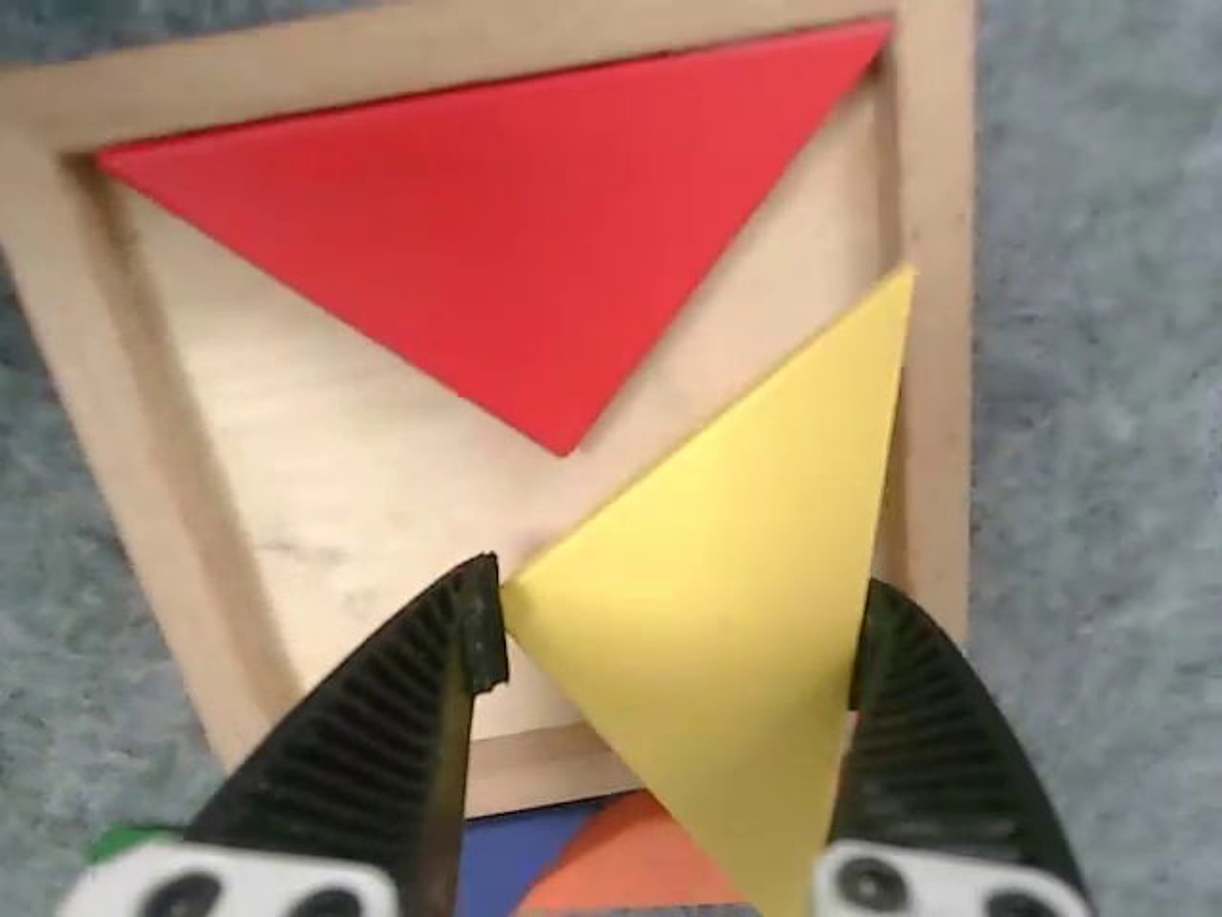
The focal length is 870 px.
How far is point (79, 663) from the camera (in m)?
0.142
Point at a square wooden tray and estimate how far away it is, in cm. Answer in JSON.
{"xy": [936, 287], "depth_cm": 13.1}
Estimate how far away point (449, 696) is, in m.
0.099
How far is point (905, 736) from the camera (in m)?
0.093
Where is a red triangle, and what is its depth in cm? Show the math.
Position in the image: (518, 230)
Opposite edges: (491, 83), (551, 449)
Span in pixels = sqrt((551 - 491)^2 + (449 - 83)^2) = 371 px
Real span: about 5.1 cm
Distance from the camera = focal length * real span / span in pixels = 870 * 5.1 / 371 = 12.0 cm
